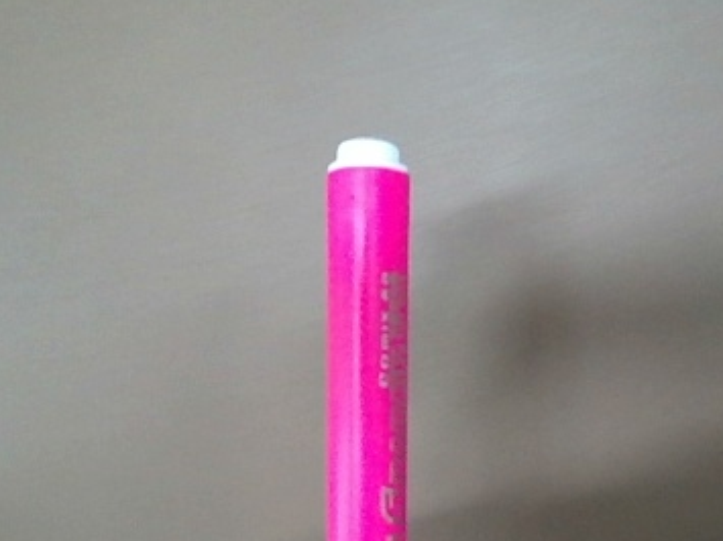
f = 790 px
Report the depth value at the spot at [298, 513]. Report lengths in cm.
24.7 cm
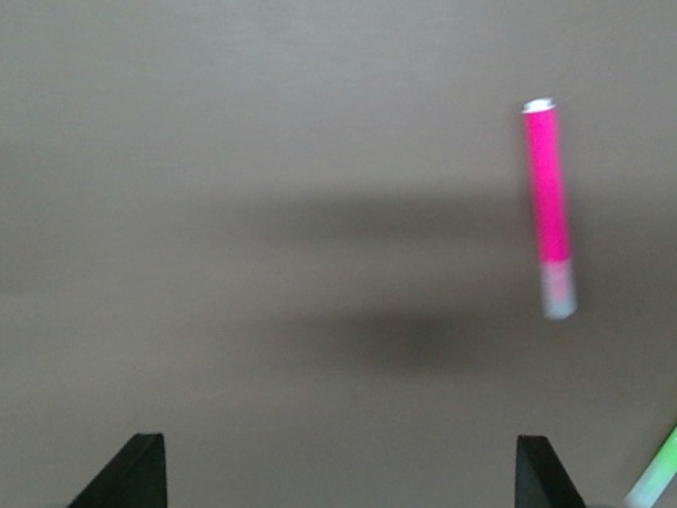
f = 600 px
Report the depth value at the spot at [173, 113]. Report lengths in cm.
34.3 cm
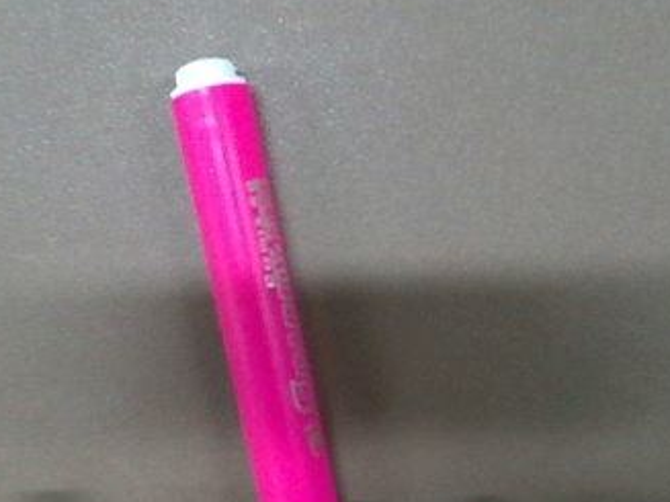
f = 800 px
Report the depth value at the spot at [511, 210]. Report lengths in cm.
15.6 cm
